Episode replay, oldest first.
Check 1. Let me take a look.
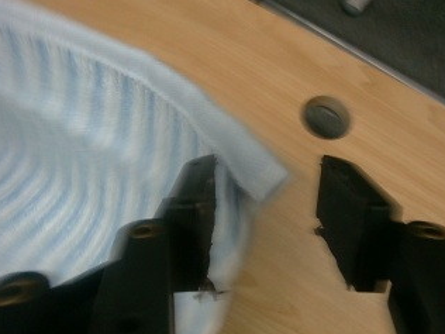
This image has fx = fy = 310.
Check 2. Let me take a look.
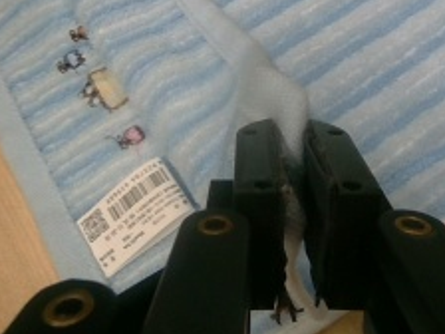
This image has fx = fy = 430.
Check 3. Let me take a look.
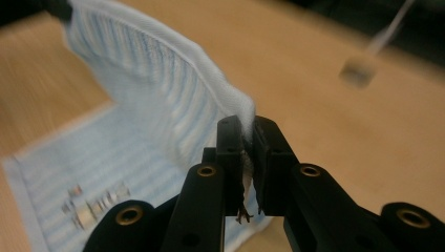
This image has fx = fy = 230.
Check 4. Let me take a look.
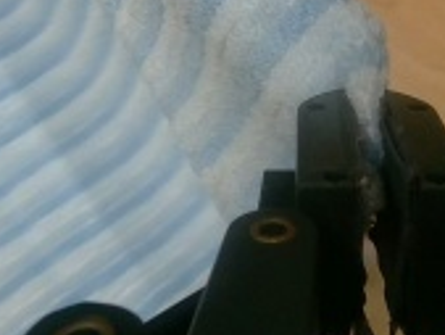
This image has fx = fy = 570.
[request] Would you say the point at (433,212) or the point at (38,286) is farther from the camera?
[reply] the point at (38,286)
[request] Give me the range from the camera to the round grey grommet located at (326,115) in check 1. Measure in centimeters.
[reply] ~29.0 centimetres
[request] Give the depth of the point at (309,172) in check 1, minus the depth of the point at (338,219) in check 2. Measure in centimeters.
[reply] 19.1 centimetres
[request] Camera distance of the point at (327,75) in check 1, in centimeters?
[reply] ~30.7 centimetres
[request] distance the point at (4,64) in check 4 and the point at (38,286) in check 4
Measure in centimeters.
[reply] ~10.1 centimetres
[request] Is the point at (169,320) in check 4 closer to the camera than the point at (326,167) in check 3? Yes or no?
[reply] yes
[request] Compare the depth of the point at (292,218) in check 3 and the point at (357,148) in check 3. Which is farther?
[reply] the point at (357,148) in check 3
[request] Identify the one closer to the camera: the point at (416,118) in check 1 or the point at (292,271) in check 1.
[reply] the point at (292,271) in check 1
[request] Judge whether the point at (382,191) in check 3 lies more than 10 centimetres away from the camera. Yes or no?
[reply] yes
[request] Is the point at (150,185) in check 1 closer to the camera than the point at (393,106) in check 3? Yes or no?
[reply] yes
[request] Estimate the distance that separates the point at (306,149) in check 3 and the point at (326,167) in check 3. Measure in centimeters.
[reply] ~3.2 centimetres
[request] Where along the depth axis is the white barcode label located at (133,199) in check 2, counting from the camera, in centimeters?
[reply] ~17.5 centimetres
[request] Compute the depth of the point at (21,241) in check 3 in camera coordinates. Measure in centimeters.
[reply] ~23.4 centimetres
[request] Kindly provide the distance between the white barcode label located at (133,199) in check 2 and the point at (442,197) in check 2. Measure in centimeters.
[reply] ~11.9 centimetres
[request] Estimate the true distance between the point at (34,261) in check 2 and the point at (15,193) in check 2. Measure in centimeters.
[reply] ~3.1 centimetres
